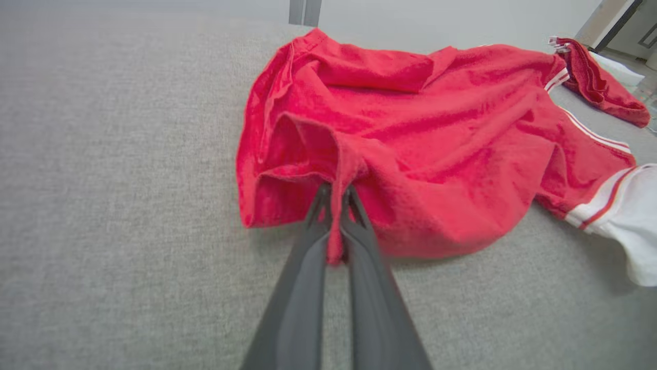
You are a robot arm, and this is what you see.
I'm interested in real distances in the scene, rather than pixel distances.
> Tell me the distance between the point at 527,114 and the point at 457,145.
About 11.9 cm.
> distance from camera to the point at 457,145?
About 21.1 cm.
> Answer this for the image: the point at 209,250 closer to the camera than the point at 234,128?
Yes.
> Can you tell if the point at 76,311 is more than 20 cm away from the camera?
No.
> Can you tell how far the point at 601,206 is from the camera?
About 16.8 cm.
